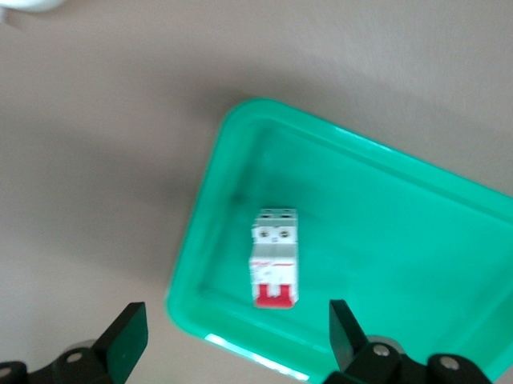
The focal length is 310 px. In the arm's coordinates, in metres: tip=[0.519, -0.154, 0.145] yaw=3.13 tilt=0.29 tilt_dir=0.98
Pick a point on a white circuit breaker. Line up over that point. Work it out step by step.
White circuit breaker: pixel (273, 262)
Spot straight below the gripper: (266, 215)
Error right in the picture ≈ 0.010 m
Error up in the picture ≈ -0.024 m
Picture right, in the arm's axes = (cos(yaw), sin(yaw)) = (cos(3.13), sin(3.13)) = (-1.000, 0.012)
Picture up, in the arm's axes = (-sin(yaw), cos(yaw)) = (-0.012, -1.000)
Move = error right × picture right + error up × picture up = 0.010 × (-1.000, 0.012) + (-0.024) × (-0.012, -1.000) = (-0.010, 0.024) m
Goal = tip + move = (0.519, -0.154) + (-0.010, 0.024) = (0.509, -0.130) m
Length of the move = √((-0.010)² + 0.024²) = 0.026 m
Lined up to begin with (within 0.02 m)? 0.026 ≥ 0.02, so no
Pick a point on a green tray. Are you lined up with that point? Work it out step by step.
Green tray: pixel (406, 240)
Spot straight below the gripper: (266, 215)
Error right in the picture ≈ 0.130 m
Error up in the picture ≈ -0.033 m
Picture right, in the arm's axes = (cos(yaw), sin(yaw)) = (cos(3.13), sin(3.13)) = (-1.000, 0.012)
Picture up, in the arm's axes = (-sin(yaw), cos(yaw)) = (-0.012, -1.000)
Move = error right × picture right + error up × picture up = 0.130 × (-1.000, 0.012) + (-0.033) × (-0.012, -1.000) = (-0.130, 0.035) m
Goal = tip + move = (0.519, -0.154) + (-0.130, 0.035) = (0.389, -0.119) m
Length of the move = √((-0.130)² + 0.035²) = 0.135 m
Lined up (within 0.02 m)? 0.135 ≥ 0.02, so no
